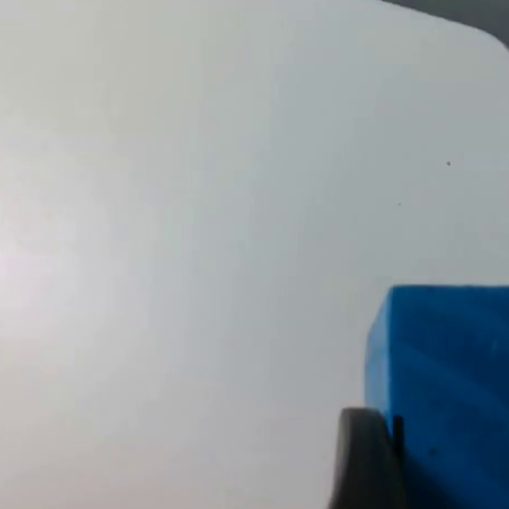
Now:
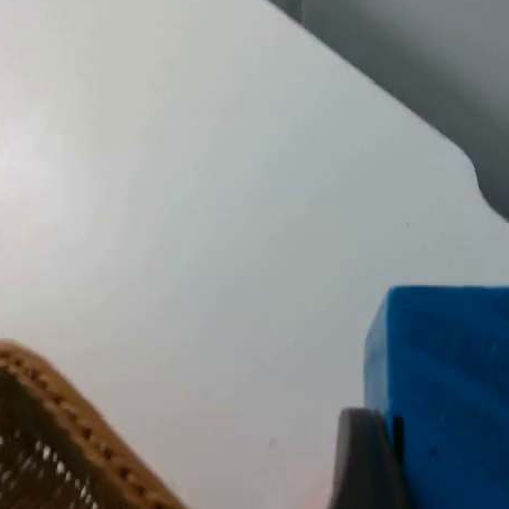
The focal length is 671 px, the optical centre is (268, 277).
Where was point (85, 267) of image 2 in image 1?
[73, 399]
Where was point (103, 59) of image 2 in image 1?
[19, 137]
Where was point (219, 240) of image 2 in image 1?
[219, 304]
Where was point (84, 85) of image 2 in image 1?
[7, 177]
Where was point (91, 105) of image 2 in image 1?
[21, 197]
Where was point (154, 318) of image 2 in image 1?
[172, 435]
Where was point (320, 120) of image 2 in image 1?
[292, 107]
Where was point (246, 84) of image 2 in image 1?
[190, 99]
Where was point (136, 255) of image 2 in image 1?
[127, 361]
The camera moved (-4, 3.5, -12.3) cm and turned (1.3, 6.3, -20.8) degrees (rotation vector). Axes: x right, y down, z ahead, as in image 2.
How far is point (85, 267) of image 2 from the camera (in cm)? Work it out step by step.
Same point in image 1: (73, 399)
Lens distortion: small
Without the rotation = (73, 399) rotated by (-1.3, -6.3, 20.8) degrees = (-45, 325)
Parallax in x = -45 - 85 = -130 px
Pixels from centre = -45 - 268 = -313 px
Depth = (focal length × move right - pixels from centre × move ahead) / parallax = (671 × (-4) - (-313) × (-12.3)) / (-130) = (-2684 - 3849.9) / (-130) = -6533.9 / (-130) = 50.3 cm
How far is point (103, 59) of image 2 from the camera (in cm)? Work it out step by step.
Same point in image 1: (19, 137)
Lens distortion: small
Without the rotation = (19, 137) rotated by (-1.3, -6.3, 20.8) degrees = (2, 51)
Parallax in x = 2 - 103 = -101 px
Pixels from centre = 2 - 268 = -266 px
Depth = (focal length × move right - pixels from centre × move ahead) / parallax = (671 × (-4) - (-266) × (-12.3)) / (-101) = (-2684 - 3271.8) / (-101) = -5955.8 / (-101) = 59.0 cm
